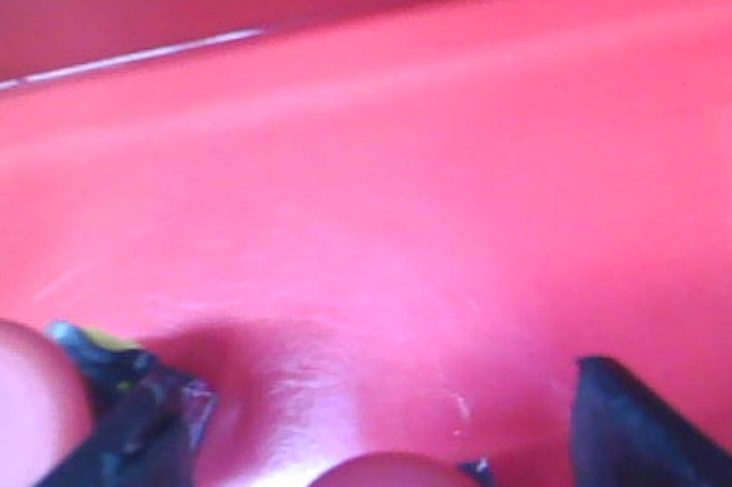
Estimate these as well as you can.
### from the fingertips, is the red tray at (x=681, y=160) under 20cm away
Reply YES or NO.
YES

